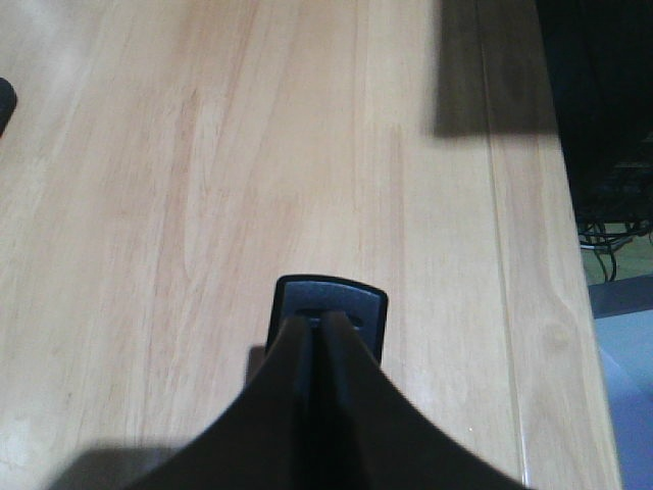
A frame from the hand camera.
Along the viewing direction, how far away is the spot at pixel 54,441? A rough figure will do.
~20 cm.
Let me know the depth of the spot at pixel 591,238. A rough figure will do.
~104 cm.
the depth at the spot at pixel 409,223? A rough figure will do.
~25 cm.
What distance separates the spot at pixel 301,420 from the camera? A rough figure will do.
~8 cm.
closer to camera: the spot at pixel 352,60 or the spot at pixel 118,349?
The spot at pixel 118,349.
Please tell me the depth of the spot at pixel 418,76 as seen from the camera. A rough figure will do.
~29 cm.
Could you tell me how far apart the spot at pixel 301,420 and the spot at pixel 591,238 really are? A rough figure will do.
~112 cm.
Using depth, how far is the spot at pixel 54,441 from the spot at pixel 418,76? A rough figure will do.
~25 cm.
